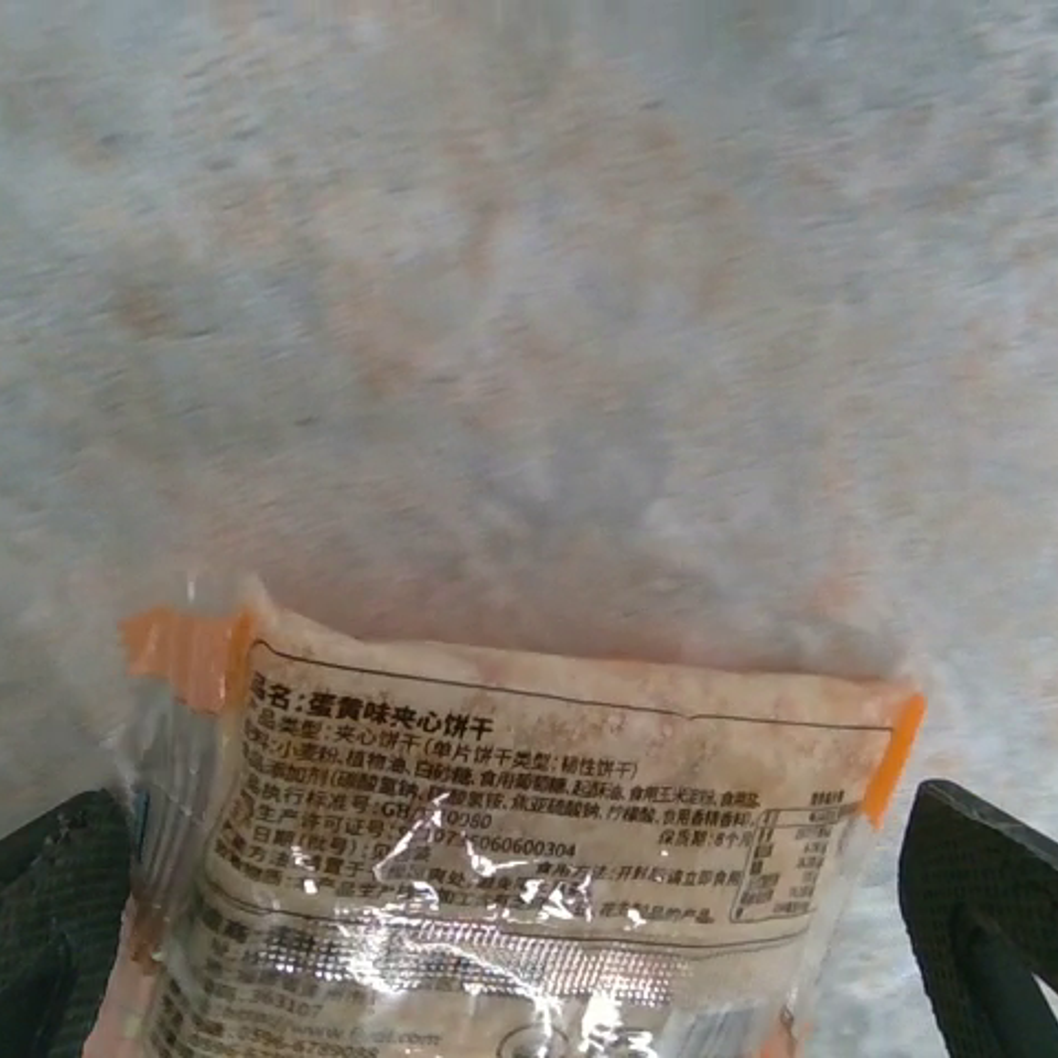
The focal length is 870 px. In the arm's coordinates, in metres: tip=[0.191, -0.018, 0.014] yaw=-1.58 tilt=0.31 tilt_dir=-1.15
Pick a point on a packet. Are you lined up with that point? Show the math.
Packet: at (424, 849)
Going straight down, the gripper lands at: (514, 830)
Gap right in the picture ~ -0.010 m
Gap up in the picture ~ 0.002 m
Picture right, in the arm's axes = (cos(yaw), sin(yaw)) = (cos(-1.58), sin(-1.58)) = (-0.009, -1.000)
Picture up, in the arm's axes = (-sin(yaw), cos(yaw)) = (1.000, -0.009)
Move = gap right * picture right + gap up * picture up = -0.010 * (-0.009, -1.000) + 0.002 * (1.000, -0.009) = (0.002, 0.010) m
Target = tip + move = (0.191, -0.018) + (0.002, 0.010) = (0.193, -0.008) m
Length of the move = sqrt(0.002**2 + 0.010**2) = 0.010 m
Lined up (within 0.02 m)? 0.010 < 0.02, so yes
